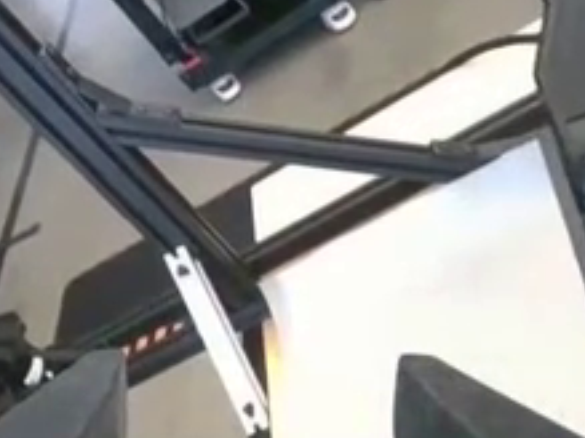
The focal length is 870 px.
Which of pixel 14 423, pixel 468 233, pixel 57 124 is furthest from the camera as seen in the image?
pixel 468 233

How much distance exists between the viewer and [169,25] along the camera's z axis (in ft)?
9.674

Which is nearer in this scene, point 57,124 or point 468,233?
point 57,124

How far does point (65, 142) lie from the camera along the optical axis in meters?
0.598

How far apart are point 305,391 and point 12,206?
2812 millimetres

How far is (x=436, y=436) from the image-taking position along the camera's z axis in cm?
9.4

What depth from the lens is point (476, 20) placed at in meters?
2.307

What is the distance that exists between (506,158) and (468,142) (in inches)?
1.23

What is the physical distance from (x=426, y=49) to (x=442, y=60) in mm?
84

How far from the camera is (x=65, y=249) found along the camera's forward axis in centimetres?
280.9

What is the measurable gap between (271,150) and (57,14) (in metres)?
3.505

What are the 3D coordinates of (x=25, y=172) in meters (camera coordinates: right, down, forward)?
(-1.087, -0.190, 3.410)

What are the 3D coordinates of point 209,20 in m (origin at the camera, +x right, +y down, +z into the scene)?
(-0.293, -0.685, 2.980)

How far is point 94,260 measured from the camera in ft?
8.737

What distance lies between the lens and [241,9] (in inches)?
116.61

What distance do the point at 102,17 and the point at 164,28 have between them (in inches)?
35.46

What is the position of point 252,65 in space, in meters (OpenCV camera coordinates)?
(-0.142, -0.509, 2.890)

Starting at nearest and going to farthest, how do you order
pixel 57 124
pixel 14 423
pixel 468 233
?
pixel 14 423
pixel 57 124
pixel 468 233

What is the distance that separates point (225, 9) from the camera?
297.1 cm

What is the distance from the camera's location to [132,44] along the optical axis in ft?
10.921

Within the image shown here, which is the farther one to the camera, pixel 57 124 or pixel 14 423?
pixel 57 124

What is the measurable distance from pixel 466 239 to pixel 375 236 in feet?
0.277
